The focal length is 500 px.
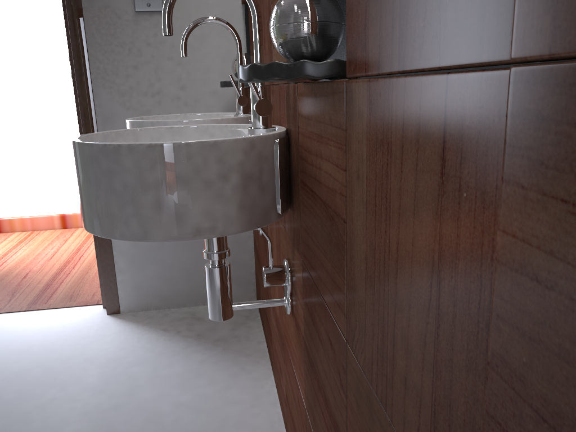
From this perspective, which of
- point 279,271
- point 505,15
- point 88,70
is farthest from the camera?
point 88,70

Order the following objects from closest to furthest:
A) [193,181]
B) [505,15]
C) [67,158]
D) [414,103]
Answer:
1. [505,15]
2. [414,103]
3. [193,181]
4. [67,158]

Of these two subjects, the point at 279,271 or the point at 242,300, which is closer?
the point at 279,271

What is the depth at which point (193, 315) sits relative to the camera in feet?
7.13

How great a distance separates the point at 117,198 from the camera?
2.73 feet

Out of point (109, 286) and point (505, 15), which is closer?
point (505, 15)

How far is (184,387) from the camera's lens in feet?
5.40

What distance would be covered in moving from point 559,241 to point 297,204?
73 centimetres

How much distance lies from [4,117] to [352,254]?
3545 mm

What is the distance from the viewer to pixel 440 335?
1.14ft

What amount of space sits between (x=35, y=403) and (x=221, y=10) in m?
1.56

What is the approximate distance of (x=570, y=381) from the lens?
21cm

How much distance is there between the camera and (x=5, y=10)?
325 centimetres

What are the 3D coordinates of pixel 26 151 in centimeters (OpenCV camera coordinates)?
(-182, -45, 347)

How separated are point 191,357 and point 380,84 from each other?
5.22 feet

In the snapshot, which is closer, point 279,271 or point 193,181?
point 193,181

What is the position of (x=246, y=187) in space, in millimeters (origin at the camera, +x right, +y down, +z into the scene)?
(-72, -50, 866)

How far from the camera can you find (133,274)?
2.18 metres

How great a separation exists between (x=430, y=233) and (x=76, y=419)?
149cm

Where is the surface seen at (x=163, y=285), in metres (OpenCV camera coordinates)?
(-0.55, 0.31, 2.21)

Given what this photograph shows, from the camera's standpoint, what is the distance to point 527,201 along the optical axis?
0.23 m

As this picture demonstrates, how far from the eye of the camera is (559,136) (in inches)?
8.2

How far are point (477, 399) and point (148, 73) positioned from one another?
6.35 ft
